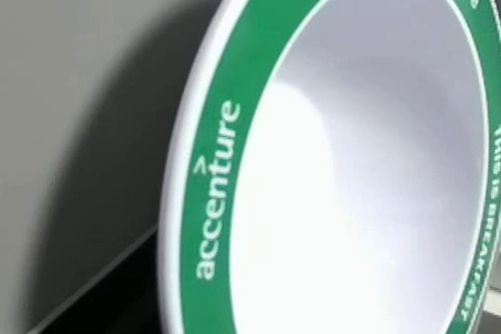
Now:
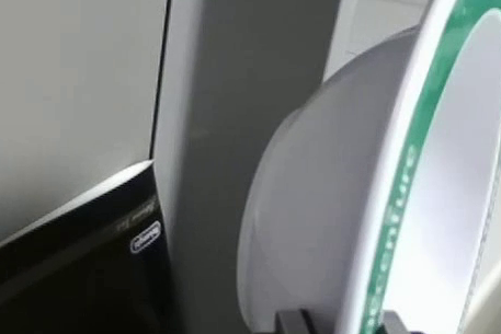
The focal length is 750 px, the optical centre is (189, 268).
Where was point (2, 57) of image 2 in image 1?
out of view
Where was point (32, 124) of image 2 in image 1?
hidden
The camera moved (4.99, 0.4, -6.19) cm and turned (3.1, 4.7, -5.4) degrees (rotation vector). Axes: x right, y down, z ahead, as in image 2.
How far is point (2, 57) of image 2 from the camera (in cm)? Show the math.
In image 1: out of view, so can't triangulate
Estimated depth ≈ 24.7 cm
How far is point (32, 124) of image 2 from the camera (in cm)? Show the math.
In image 1: hidden, so can't triangulate
Estimated depth ≈ 27.1 cm
